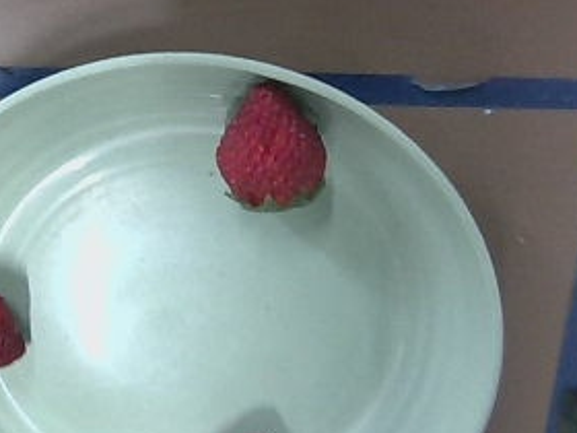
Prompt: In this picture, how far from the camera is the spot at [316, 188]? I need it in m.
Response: 0.285 meters

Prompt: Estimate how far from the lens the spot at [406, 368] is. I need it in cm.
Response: 32.4 centimeters

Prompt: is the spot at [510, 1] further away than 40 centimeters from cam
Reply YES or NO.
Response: NO

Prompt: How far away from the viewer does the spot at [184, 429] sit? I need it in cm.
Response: 33.5 centimeters

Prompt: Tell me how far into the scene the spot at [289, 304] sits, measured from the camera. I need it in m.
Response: 0.318 meters

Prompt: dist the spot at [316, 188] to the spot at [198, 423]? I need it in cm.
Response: 10.2 centimeters

